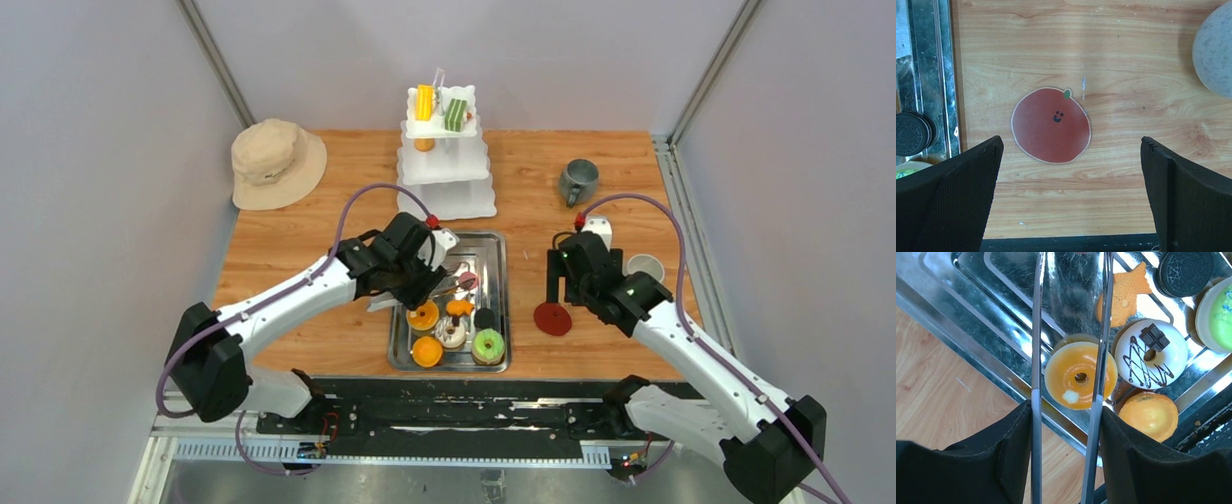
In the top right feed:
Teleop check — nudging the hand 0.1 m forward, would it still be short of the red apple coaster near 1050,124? no
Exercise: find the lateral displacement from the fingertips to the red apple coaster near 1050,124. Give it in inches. 1.1 in to the left
